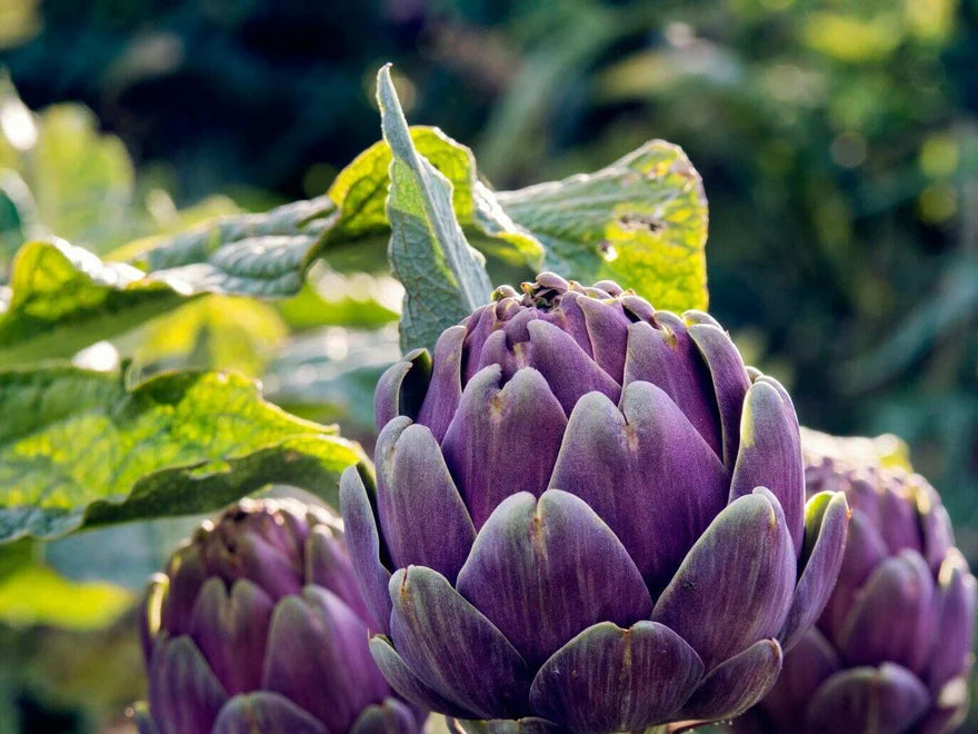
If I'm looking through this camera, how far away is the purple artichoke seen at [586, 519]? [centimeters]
43.3
